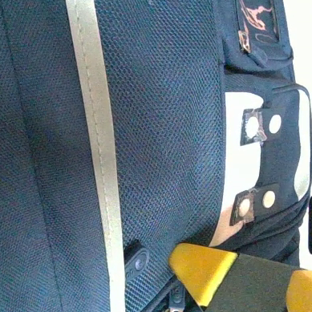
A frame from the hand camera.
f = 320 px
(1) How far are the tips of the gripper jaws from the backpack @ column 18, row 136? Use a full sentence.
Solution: Measured from the fingertips, the backpack @ column 18, row 136 is 6.0 cm away.
